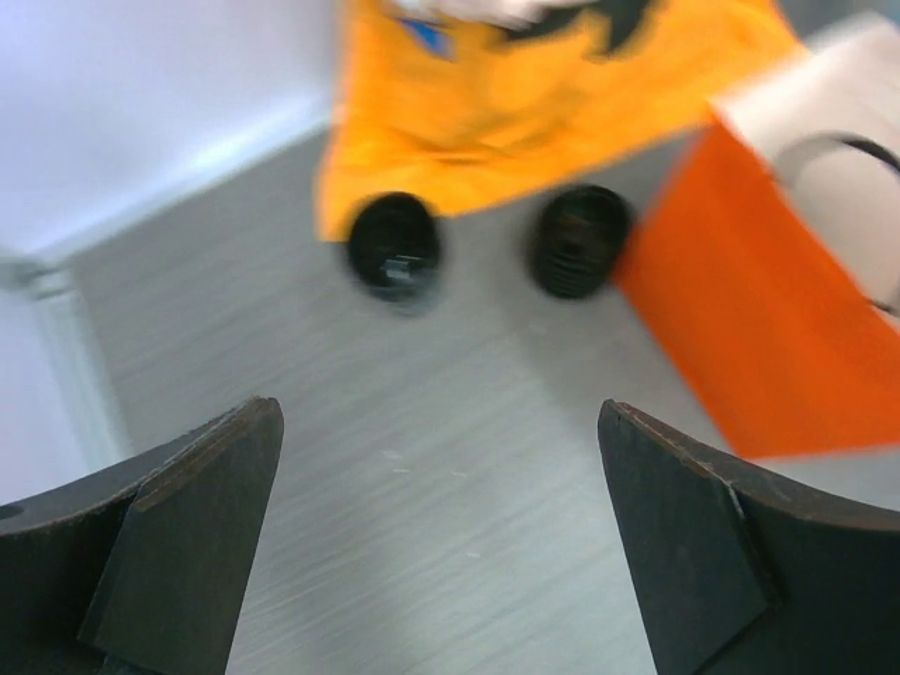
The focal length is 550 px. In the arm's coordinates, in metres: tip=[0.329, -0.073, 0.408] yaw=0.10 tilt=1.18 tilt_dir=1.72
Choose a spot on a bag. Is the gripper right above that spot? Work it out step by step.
Bag: at (761, 280)
Where the gripper would land: (492, 480)
Error right in the image ≈ 0.175 m
Error up in the image ≈ 0.107 m
Image right, in the arm's axes = (cos(yaw), sin(yaw)) = (cos(0.10), sin(0.10)) = (0.995, 0.100)
Image up, in the arm's axes = (-sin(yaw), cos(yaw)) = (-0.100, 0.995)
Move = error right × image right + error up × image up = 0.175 × (0.995, 0.100) + 0.107 × (-0.100, 0.995) = (0.163, 0.124) m
Goal = tip + move = (0.329, -0.073) + (0.163, 0.124) = (0.492, 0.051) m
Length of the move = √(0.163² + 0.124²) = 0.205 m
Lined up (within 0.02 m)? 0.205 ≥ 0.02, so no
